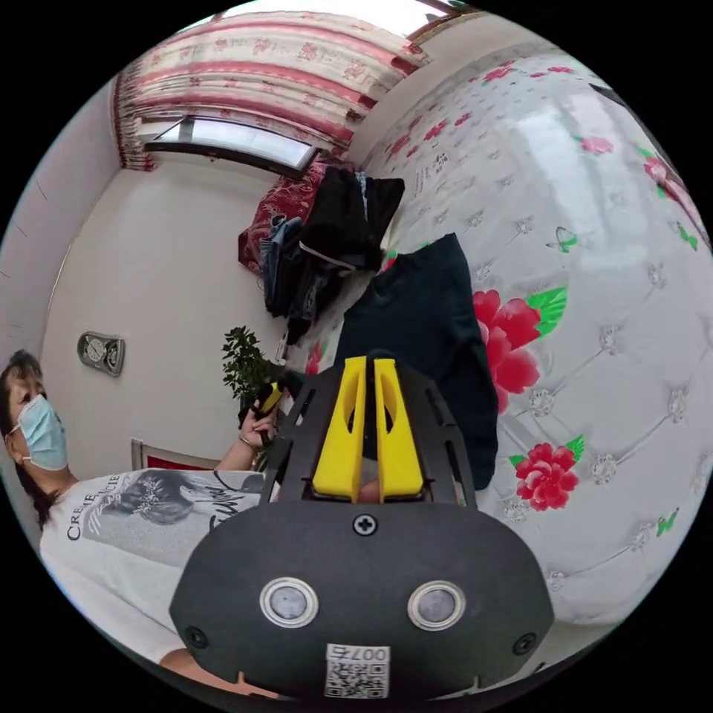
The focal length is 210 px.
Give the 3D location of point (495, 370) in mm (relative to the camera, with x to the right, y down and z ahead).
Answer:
(172, 10, 226)

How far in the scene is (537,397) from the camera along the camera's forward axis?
0.172 metres

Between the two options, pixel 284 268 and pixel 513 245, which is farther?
pixel 284 268

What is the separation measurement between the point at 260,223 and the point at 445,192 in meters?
1.071

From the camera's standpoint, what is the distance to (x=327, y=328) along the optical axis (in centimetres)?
79.0

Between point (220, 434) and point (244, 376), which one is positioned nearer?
point (244, 376)

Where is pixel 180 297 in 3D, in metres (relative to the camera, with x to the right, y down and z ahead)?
(-1.194, -0.443, 1.062)

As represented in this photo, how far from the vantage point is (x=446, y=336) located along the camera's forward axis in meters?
0.285

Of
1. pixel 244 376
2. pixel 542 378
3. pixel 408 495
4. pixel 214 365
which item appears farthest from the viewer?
pixel 214 365

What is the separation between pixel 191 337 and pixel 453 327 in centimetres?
151.4

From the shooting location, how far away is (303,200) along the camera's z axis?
103.9cm

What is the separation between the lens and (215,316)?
120.0cm

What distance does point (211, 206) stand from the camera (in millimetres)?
1082

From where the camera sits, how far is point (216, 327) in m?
1.208

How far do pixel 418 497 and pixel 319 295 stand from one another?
0.801 meters

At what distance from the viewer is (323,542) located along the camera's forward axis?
4.0 centimetres

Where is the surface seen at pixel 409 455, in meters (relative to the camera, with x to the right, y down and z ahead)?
(0.018, 0.032, 0.067)

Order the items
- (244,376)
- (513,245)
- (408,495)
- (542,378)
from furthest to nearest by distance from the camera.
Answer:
(244,376), (513,245), (542,378), (408,495)

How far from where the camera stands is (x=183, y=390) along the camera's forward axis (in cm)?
110.5

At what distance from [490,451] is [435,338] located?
18.6 cm

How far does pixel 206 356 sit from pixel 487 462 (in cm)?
153.4

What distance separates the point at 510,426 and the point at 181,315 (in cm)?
166.4

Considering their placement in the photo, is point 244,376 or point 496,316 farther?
point 244,376
